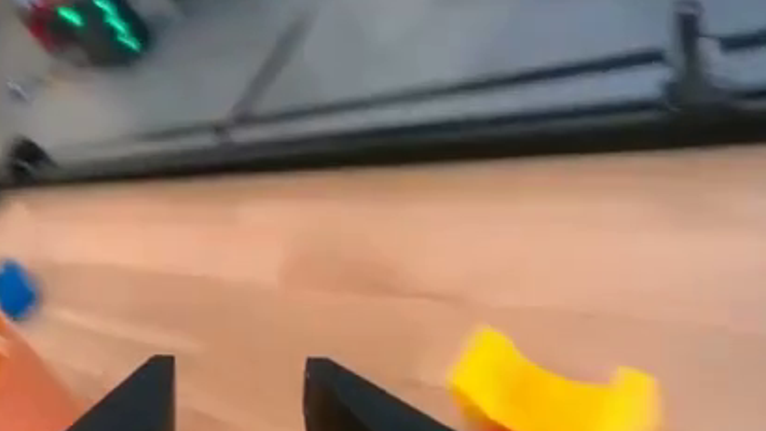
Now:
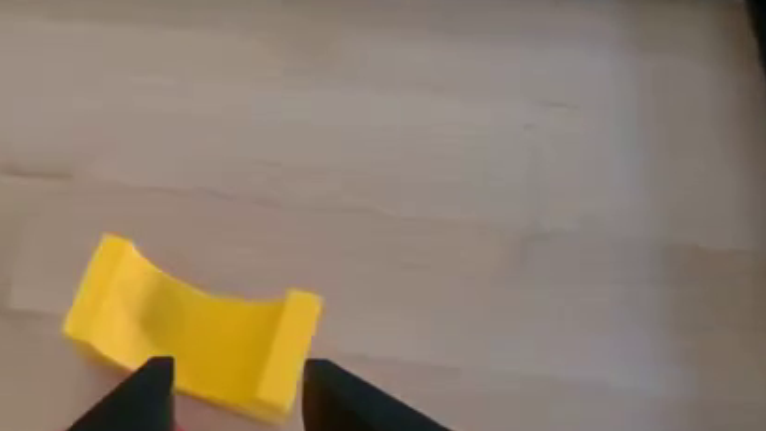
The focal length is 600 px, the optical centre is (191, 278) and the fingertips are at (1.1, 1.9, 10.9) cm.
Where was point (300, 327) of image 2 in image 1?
[634, 401]
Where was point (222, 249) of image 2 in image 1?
[579, 348]
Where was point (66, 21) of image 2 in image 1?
[472, 199]
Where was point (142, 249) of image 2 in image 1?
[515, 343]
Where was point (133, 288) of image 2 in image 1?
[503, 366]
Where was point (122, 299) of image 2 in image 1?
[495, 372]
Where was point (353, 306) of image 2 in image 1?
[692, 395]
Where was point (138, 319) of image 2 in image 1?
[507, 388]
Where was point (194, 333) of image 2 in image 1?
[550, 403]
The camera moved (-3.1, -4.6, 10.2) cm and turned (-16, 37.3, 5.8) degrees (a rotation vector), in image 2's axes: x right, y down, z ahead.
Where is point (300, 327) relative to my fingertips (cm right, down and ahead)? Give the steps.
In image 1: (634, 401)
Lens distortion: small
Corrected for the turn = (634, 401) rotated by (16, -37.3, -5.8) degrees = (179, 201)
Parallax in y = 201 - 327 = -126 px
Pixels from centre = 201 - 278 = -77 px
Depth = (focal length * move down - pixels from centre * move ahead) / parallax = (600 * (-4.6) - (-77) * 10.2) / (-126) = (-2760 - (-785.4)) / (-126) = -1974.6 / (-126) = 15.7 cm
Right of the camera = (x - centre x) * depth / focal length = (300 - 191) * 15.7 / 600 = 2.9 cm
Down from the camera = (y - centre y) * depth / focal length = (327 - 278) * 15.7 / 600 = 1.3 cm
From the fingertips = (right, down, depth) - fingertips = (2.9, 1.3, 15.7) - (1.1, 1.9, 10.9) = (1.8, -0.6, 4.8) cm
Is that point where the fingertips would close? no
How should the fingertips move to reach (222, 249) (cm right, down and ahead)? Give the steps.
In image 1: (579, 348)
Lens distortion: small
Corrected for the turn = (579, 348) rotated by (16, -37.3, -5.8) degrees = (141, 161)
Parallax in y = 161 - 249 = -88 px
Pixels from centre = 161 - 278 = -117 px
Depth = (focal length * move down - pixels from centre * move ahead) / parallax = (600 * (-4.6) - (-117) * 10.2) / (-88) = (-2760 - (-1193.4)) / (-88) = -1566.6 / (-88) = 17.8 cm
Right of the camera = (x - centre x) * depth / focal length = (222 - 191) * 17.8 / 600 = 0.9 cm
Down from the camera = (y - centre y) * depth / focal length = (249 - 278) * 17.8 / 600 = -0.9 cm
From the fingertips = (right, down, depth) - fingertips = (0.9, -0.9, 17.8) - (1.1, 1.9, 10.9) = (-0.2, -2.8, 6.9) cm
Is that point where the fingertips would close? no
